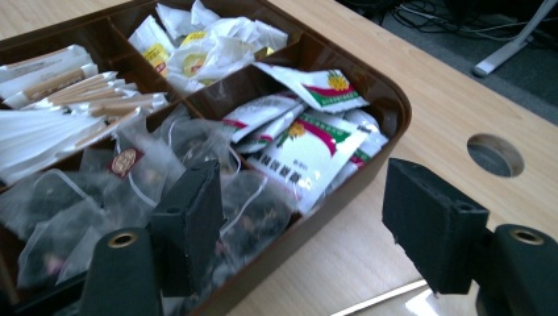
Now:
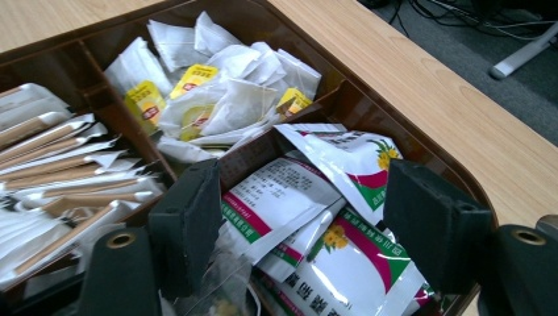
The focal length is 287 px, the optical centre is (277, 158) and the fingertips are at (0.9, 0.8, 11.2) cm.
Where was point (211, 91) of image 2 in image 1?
[204, 44]
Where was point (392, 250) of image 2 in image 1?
[337, 132]
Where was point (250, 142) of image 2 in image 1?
[233, 74]
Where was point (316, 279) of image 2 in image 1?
[283, 157]
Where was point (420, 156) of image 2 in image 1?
[364, 82]
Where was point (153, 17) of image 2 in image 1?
[160, 1]
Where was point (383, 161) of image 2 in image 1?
[332, 82]
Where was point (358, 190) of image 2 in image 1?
[311, 94]
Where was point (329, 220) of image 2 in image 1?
[291, 118]
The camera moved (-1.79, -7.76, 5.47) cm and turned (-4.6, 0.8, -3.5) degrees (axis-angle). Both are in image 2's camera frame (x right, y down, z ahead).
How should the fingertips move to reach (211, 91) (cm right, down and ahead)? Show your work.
In image 1: (204, 44)
Lens distortion: small
Corrected for the turn = (204, 44) rotated by (4.6, -0.8, 3.5) degrees = (205, 11)
Parallax in y = 11 - 91 = -80 px
Pixels from centre = 11 - 158 = -147 px
Depth = (focal length * move down - pixels from centre * move ahead) / parallax = (287 * (-7.76) - (-147) * 5.47) / (-80) = (-2227.12 - (-804.09)) / (-80) = -1423.03 / (-80) = 17.8 cm
Right of the camera = (x - centre x) * depth / focal length = (211 - 277) * 17.8 / 287 = -4.1 cm
Down from the camera = (y - centre y) * depth / focal length = (91 - 158) * 17.8 / 287 = -4.2 cm
From the fingertips = (right, down, depth) - fingertips = (-4.1, -4.2, 17.8) - (0.9, 0.8, 11.2) = (-5.0, -5.0, 6.6) cm
Between the fingers? no
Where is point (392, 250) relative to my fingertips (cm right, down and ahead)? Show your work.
In image 1: (337, 132)
Lens distortion: small
Corrected for the turn = (337, 132) rotated by (4.6, -0.8, 3.5) degrees = (336, 112)
Parallax in y = 112 - 250 = -138 px
Pixels from centre = 112 - 158 = -46 px
Depth = (focal length * move down - pixels from centre * move ahead) / parallax = (287 * (-7.76) - (-46) * 5.47) / (-138) = (-2227.12 - (-251.62)) / (-138) = -1975.5 / (-138) = 14.3 cm
Right of the camera = (x - centre x) * depth / focal length = (392 - 277) * 14.3 / 287 = 5.7 cm
Down from the camera = (y - centre y) * depth / focal length = (250 - 158) * 14.3 / 287 = 4.6 cm
From the fingertips = (right, down, depth) - fingertips = (5.7, 4.6, 14.3) - (0.9, 0.8, 11.2) = (4.8, 3.8, 3.1) cm
Between the fingers? no
